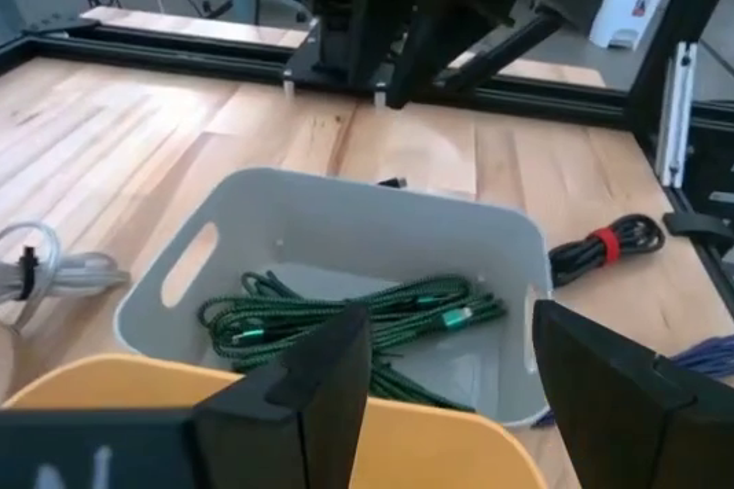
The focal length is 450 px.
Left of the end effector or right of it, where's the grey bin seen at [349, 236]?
left
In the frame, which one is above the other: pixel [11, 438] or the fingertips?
the fingertips
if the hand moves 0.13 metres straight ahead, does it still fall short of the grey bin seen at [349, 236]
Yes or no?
yes
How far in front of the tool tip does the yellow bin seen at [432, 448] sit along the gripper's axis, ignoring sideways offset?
49 millimetres
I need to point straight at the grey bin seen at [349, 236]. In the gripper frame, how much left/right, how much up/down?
left: 56 millimetres, down: 42 millimetres
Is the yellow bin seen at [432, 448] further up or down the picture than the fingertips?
down
